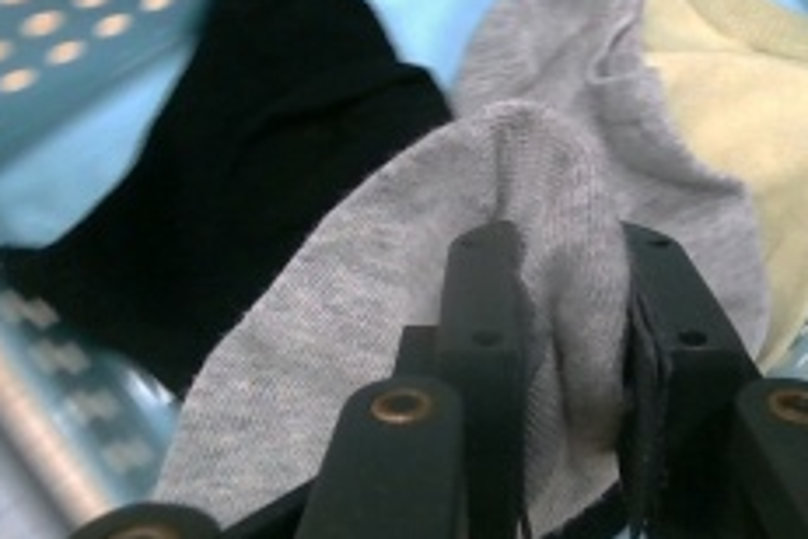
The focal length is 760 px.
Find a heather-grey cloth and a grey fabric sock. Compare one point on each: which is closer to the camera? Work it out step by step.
Heather-grey cloth: pixel (365, 267), depth ≈ 12.4 cm
Grey fabric sock: pixel (554, 54), depth ≈ 24.8 cm
Comparison: 12.4 < 24.8
Closer to the camera: heather-grey cloth
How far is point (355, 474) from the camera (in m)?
0.062
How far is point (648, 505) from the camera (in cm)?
8.3
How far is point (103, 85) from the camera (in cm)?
23.1
